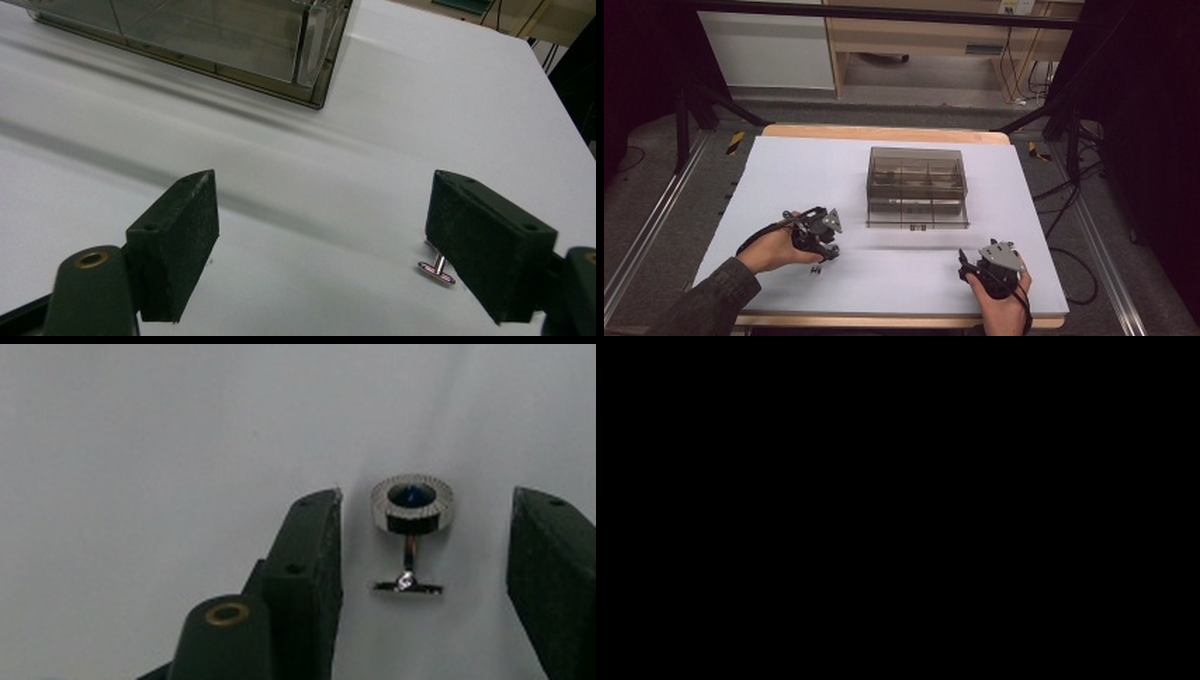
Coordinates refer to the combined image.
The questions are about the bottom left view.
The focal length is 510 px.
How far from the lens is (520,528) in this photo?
0.088 meters

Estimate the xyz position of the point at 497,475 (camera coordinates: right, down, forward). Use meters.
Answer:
(0.048, -0.009, 0.115)

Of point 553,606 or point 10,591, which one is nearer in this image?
point 553,606

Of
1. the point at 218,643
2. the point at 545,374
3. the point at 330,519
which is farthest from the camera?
the point at 545,374

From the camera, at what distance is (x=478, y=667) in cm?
11.5

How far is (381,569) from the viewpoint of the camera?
0.121 meters

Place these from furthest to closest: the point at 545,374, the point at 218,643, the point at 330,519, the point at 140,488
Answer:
the point at 140,488 → the point at 545,374 → the point at 330,519 → the point at 218,643

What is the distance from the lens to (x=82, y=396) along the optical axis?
0.453 ft

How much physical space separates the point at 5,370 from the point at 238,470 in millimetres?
68

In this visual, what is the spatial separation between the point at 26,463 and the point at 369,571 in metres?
0.093

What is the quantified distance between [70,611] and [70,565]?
1.2cm

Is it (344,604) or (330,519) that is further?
(344,604)

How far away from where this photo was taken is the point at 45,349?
141 millimetres

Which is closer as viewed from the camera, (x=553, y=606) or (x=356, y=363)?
(x=553, y=606)

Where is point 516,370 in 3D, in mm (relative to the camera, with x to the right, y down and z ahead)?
(53, -34, 115)

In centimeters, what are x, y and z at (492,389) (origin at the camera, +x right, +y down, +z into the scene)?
(4.7, -3.0, 11.6)

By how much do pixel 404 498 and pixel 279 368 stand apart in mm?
46

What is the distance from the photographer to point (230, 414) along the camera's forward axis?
13.0 centimetres

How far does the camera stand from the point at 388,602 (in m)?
0.120

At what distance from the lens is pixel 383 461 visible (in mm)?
121

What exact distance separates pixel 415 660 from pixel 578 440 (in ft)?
0.215

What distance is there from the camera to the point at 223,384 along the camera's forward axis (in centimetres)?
13.0

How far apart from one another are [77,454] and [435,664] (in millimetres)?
104
